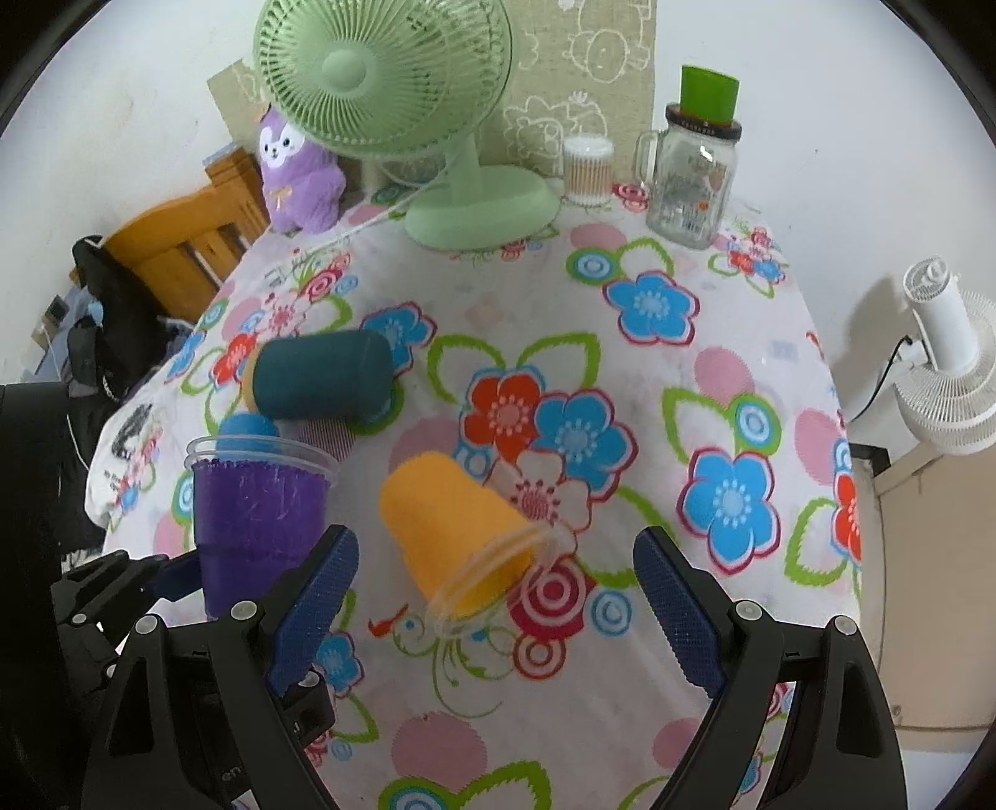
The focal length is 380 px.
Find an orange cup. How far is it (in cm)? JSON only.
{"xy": [461, 530], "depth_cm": 16.5}
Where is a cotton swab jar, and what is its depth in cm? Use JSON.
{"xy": [586, 169], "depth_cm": 33.6}
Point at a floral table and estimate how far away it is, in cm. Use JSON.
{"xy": [716, 387], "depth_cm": 25.4}
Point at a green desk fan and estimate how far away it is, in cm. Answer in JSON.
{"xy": [436, 125], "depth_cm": 22.3}
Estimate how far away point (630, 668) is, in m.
0.179
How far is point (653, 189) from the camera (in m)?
0.307
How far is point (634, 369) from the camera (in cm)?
26.9
